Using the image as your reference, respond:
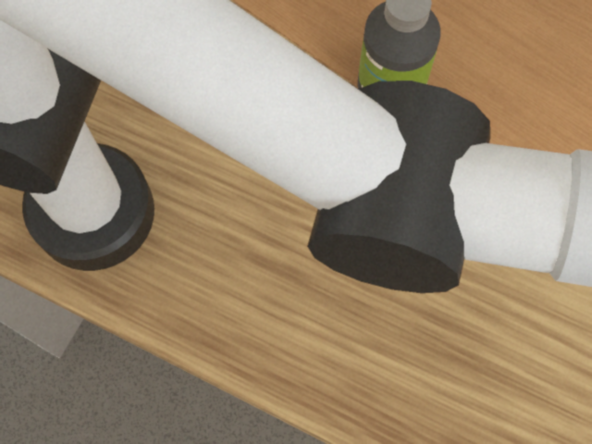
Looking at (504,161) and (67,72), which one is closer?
(504,161)

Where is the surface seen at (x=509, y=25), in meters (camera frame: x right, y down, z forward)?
(0.174, -0.160, 0.655)

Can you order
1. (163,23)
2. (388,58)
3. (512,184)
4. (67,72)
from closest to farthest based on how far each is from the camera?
(163,23)
(512,184)
(67,72)
(388,58)

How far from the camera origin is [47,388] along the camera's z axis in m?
1.473

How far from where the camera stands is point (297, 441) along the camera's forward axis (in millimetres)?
1439

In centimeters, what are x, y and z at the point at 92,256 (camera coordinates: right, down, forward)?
(-14.1, 2.4, 55.8)

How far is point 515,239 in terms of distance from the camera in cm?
33.6

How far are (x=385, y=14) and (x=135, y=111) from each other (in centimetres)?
21.4

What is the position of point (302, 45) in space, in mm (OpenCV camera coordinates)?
(5, -143, 649)

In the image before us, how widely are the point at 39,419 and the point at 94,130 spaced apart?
982 mm

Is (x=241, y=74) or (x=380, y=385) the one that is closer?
(x=241, y=74)

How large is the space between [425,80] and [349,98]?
0.284m

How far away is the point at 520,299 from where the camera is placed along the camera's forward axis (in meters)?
0.579

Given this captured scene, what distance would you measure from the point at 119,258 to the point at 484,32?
1.120 ft

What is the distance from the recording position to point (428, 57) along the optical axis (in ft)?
1.843

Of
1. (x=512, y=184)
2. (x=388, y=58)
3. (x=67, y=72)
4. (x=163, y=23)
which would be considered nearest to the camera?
(x=163, y=23)

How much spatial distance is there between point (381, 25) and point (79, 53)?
303 millimetres

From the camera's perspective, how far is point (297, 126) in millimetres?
314

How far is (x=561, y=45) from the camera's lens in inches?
25.52

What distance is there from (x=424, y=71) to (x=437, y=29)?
1.29 inches

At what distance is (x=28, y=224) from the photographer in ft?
1.853

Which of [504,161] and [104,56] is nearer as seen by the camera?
[104,56]

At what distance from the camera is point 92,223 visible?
54.9cm
